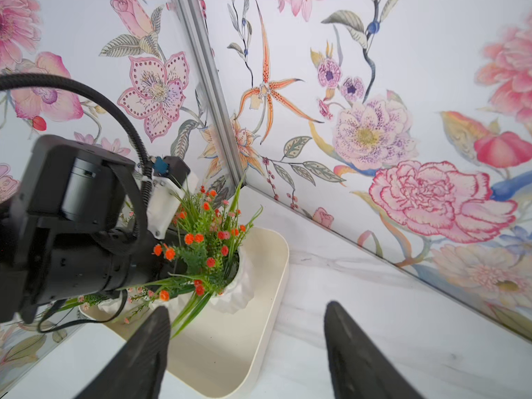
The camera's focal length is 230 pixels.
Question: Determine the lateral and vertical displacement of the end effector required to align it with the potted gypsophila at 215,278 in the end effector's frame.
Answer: Left: 1.4 inches, down: 4.8 inches.

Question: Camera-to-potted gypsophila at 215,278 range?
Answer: About 10.7 inches.

